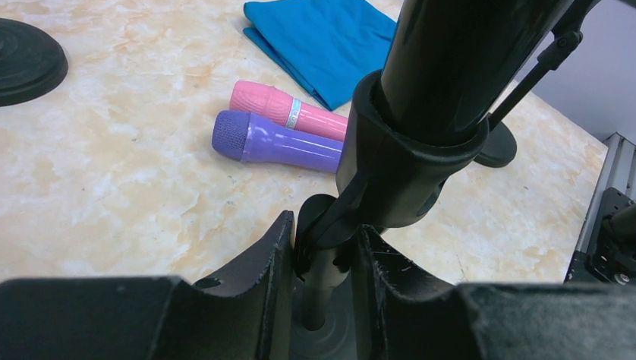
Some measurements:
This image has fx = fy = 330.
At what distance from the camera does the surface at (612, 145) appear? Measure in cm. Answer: Its depth is about 59.5 centimetres.
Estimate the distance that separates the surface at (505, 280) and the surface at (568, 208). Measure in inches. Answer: Roughly 7.6 inches.
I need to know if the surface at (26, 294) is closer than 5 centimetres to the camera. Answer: Yes
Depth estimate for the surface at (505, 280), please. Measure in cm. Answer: Somewhere near 33.7 centimetres.
